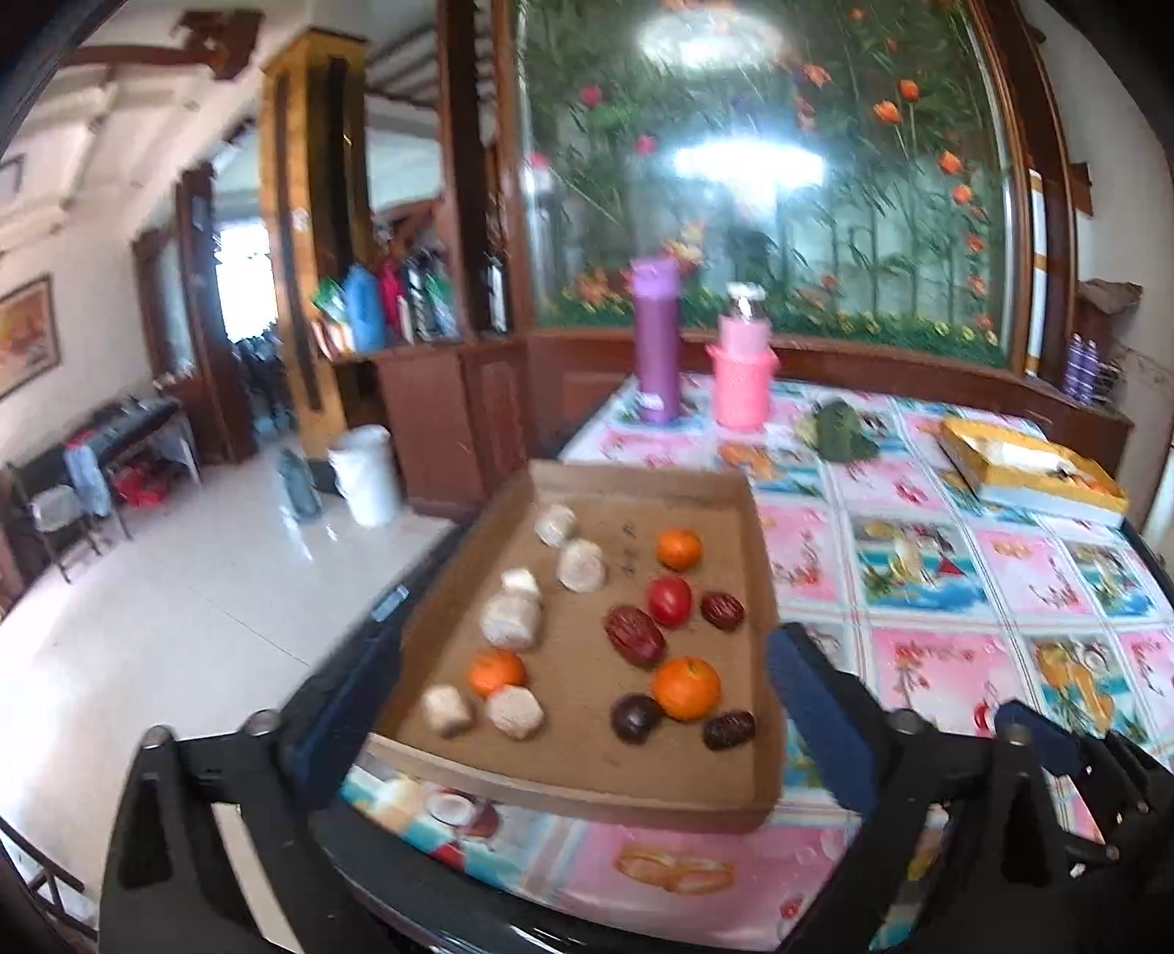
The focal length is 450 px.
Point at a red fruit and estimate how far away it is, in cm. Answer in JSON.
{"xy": [670, 597], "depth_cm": 27.1}
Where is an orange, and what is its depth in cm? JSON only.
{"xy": [687, 687], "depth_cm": 20.7}
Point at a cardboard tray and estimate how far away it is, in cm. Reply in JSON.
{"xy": [572, 770], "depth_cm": 19.7}
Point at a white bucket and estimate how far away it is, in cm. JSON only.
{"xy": [360, 455], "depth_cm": 173.2}
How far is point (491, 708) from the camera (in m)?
0.208
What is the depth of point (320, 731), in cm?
6.2
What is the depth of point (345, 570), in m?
1.593
